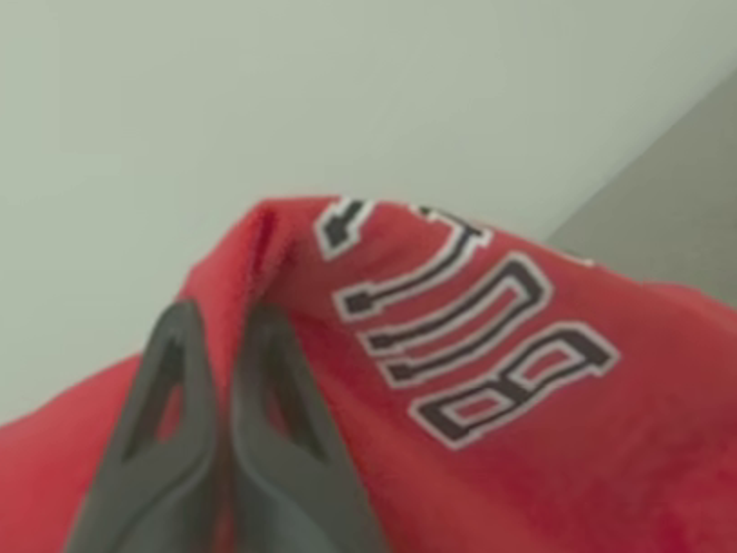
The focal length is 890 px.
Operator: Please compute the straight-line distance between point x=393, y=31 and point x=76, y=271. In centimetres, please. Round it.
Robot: 30 cm.
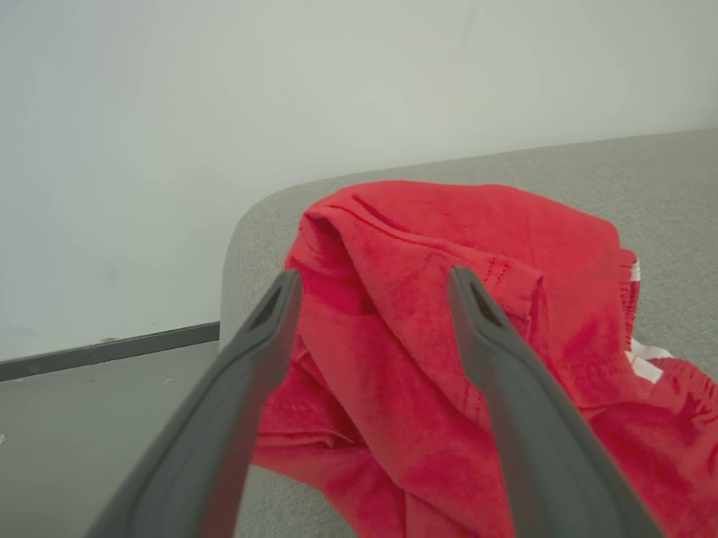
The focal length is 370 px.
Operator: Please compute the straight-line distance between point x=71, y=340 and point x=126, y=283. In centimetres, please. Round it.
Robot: 20 cm.
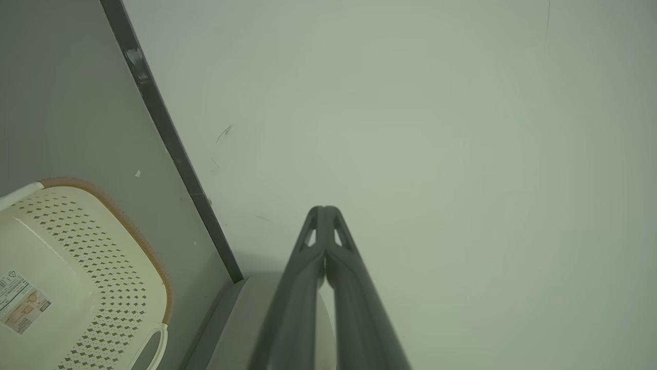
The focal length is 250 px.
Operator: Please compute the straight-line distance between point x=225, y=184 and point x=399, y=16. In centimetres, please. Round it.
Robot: 56 cm.
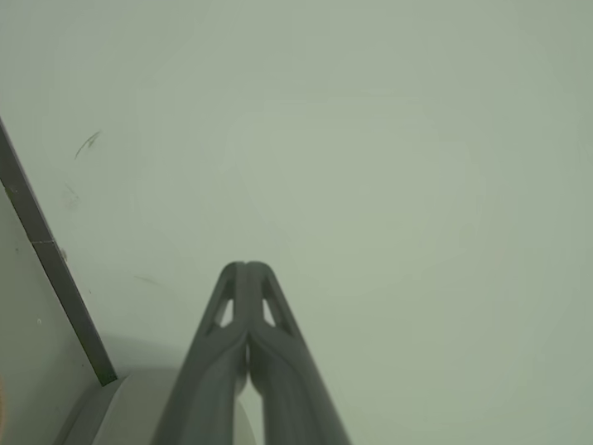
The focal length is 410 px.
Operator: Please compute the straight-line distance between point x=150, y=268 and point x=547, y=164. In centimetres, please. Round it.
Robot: 61 cm.
